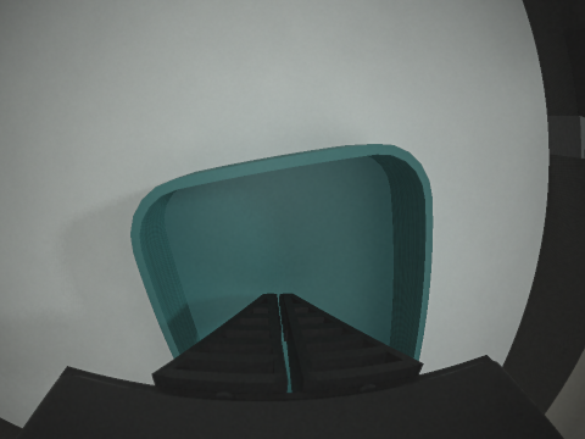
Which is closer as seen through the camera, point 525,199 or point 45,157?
point 45,157

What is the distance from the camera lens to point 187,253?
11.7cm

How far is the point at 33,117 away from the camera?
0.297 feet

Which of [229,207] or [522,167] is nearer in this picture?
[229,207]

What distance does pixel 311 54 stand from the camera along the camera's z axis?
0.107 meters

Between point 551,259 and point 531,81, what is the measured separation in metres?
2.138

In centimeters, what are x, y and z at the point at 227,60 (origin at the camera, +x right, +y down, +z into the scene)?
(-2.6, -6.9, 10.3)

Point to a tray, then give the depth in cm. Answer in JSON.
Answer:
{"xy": [291, 243], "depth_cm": 12.3}

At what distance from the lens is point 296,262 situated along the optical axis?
12.6cm

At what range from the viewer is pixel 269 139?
0.373ft

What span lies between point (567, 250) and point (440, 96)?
2464 mm

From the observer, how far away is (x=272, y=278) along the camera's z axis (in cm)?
12.6

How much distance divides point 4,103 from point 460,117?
0.258 meters

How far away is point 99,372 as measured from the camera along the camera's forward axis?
0.131 m

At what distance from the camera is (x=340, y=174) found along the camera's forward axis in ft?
0.389

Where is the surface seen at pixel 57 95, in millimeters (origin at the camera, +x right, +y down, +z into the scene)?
(-115, -63, 91)

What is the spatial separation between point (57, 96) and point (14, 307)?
0.148 meters

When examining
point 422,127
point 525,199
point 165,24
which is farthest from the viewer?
point 525,199
